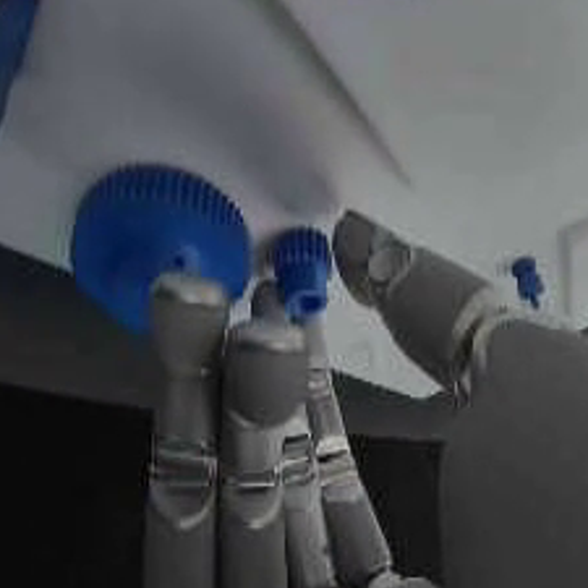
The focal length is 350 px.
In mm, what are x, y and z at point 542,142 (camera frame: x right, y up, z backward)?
(77, 44, -94)

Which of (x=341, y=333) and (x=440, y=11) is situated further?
(x=341, y=333)

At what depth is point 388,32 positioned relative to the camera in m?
0.070

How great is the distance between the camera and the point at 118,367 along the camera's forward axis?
0.682 ft

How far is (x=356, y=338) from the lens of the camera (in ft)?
0.676

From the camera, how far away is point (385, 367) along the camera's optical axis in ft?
0.830

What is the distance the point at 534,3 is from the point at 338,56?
0.155 ft

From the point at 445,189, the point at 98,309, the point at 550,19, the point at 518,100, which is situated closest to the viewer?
the point at 550,19

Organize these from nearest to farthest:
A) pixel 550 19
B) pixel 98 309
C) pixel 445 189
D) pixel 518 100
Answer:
pixel 550 19 < pixel 518 100 < pixel 445 189 < pixel 98 309

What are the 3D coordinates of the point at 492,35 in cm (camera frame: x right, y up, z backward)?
(4.2, 5.2, -6.9)

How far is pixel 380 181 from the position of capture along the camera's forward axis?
0.115 meters

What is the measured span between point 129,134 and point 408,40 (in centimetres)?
7.3

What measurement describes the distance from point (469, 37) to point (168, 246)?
0.090 metres

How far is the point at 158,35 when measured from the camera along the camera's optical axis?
0.074 meters

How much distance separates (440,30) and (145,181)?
0.271 feet

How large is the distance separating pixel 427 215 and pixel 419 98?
0.051 metres

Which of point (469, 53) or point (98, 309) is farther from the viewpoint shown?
point (98, 309)

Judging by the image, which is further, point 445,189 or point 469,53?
point 445,189

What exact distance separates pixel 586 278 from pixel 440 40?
15.9 centimetres

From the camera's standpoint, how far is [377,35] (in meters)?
0.071

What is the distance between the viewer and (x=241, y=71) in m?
0.084

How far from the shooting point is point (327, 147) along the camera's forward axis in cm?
10.4

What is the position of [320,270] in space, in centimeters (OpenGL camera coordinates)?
(0.9, 0.7, -12.3)
